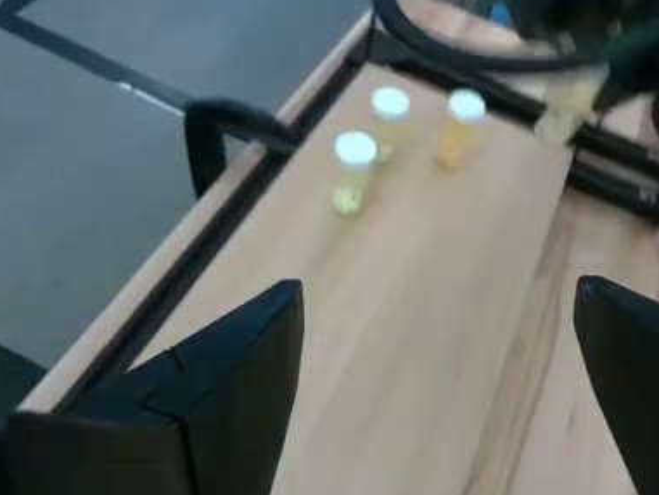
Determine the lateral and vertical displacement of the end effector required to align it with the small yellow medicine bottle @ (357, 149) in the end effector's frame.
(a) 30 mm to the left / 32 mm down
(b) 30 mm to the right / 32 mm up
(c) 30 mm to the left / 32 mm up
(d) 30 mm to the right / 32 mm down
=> (a)
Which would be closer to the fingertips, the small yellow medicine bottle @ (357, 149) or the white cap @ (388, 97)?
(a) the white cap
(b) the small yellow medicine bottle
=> (b)
